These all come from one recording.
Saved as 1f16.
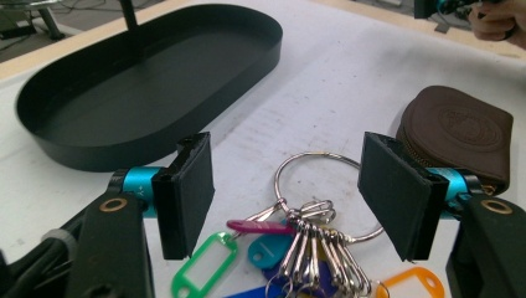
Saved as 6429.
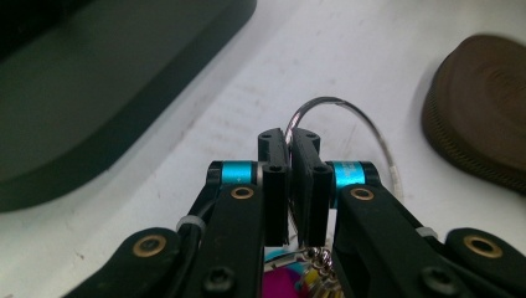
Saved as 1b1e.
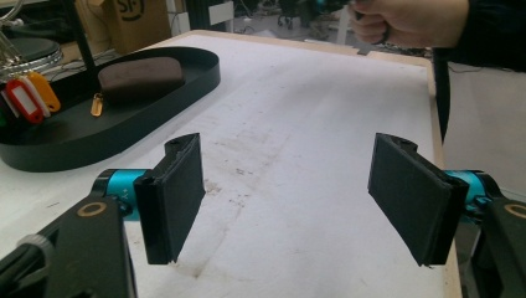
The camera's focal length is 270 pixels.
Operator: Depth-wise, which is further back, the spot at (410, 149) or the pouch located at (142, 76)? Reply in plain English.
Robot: I'd go with the pouch located at (142, 76).
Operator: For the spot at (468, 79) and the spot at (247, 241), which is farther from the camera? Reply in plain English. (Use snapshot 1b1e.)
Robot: It's the spot at (468, 79).
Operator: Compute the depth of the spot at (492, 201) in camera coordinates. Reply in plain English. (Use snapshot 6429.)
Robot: Estimated at 15.6 centimetres.
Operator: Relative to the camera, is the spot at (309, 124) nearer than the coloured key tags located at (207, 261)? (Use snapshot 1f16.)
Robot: No.
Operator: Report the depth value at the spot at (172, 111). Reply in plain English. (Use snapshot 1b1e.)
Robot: I'd say 31.8 centimetres.
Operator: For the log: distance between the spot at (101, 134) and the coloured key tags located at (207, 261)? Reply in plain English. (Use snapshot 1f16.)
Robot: Somewhere around 15.2 centimetres.
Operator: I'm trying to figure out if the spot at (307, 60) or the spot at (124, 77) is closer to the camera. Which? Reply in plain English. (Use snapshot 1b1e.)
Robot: The spot at (124, 77) sits closer.
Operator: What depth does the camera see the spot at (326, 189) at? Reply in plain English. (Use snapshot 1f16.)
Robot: Somewhere near 21.3 centimetres.
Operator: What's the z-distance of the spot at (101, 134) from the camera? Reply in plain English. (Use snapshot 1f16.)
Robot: It's roughly 23.6 centimetres from the lens.
